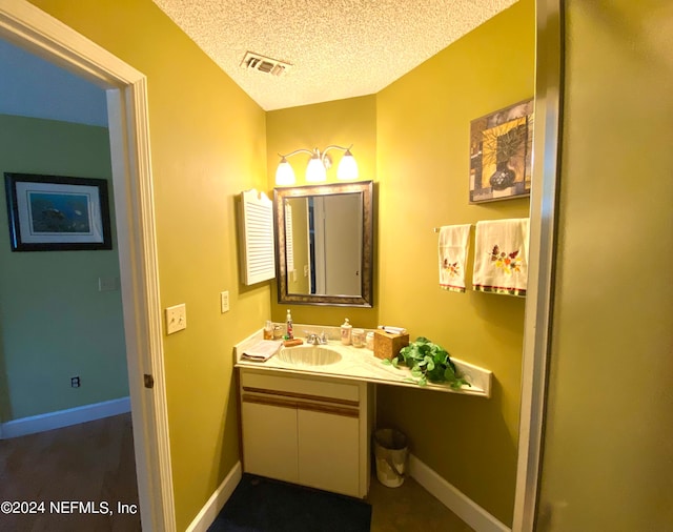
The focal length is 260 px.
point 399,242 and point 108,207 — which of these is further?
point 108,207

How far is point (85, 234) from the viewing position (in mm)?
2148

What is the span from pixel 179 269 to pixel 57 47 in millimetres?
780

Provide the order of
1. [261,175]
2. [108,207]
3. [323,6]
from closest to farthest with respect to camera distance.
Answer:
1. [323,6]
2. [261,175]
3. [108,207]

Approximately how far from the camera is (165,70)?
110 centimetres

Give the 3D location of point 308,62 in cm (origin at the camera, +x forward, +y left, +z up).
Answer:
(141, 15, 111)

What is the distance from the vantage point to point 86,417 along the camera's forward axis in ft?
7.21

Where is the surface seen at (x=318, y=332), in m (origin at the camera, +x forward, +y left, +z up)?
(1.92, 0.14, -0.49)

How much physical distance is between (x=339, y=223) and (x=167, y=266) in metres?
1.08

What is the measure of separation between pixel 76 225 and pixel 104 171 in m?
0.50

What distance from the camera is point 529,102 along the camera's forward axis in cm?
105

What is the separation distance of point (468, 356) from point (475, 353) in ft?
0.15

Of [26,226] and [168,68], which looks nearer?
[168,68]

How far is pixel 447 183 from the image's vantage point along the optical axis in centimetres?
137

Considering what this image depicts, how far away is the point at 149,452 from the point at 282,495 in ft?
2.92

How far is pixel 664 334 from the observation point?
1.32ft

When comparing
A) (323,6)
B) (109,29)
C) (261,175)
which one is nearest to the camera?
(109,29)

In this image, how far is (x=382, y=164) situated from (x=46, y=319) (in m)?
2.83

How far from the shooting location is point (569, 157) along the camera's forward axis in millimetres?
542

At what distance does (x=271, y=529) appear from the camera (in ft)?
4.45

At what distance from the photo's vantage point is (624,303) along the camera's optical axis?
0.46 metres

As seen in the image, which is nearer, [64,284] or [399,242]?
[399,242]

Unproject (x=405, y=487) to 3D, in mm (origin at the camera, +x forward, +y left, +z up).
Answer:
(1602, -427, -1372)
